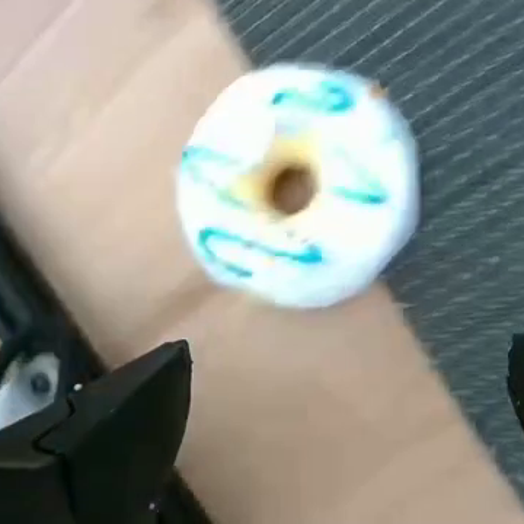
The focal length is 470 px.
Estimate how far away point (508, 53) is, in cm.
16.4
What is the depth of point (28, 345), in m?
0.192
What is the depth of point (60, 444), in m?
0.060
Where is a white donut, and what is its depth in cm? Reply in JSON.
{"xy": [303, 122], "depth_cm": 15.6}
